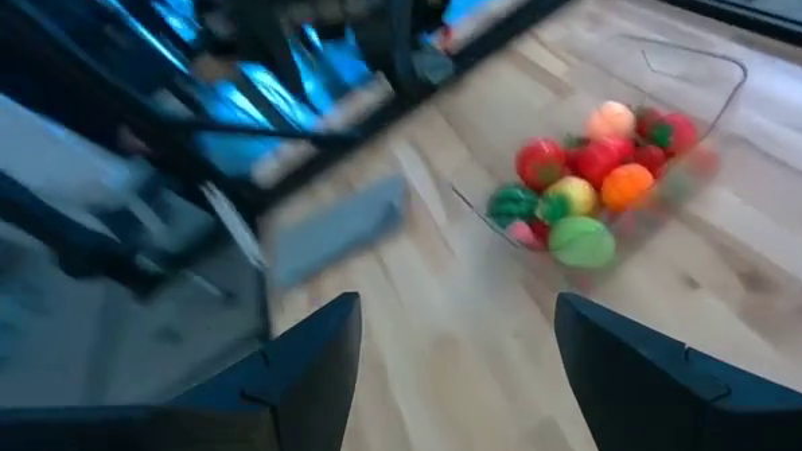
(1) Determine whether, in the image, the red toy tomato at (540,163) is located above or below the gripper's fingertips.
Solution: In the image, the red toy tomato at (540,163) is above the gripper's fingertips.
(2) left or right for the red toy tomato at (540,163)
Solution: The red toy tomato at (540,163)? right.
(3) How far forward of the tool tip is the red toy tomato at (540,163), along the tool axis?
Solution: 381 mm.
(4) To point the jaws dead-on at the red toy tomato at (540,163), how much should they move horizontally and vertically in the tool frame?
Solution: The gripper should go 110 mm to the right and 38 mm down.
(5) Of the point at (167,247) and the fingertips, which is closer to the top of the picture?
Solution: The point at (167,247) is closer to the top edge than the fingertips.
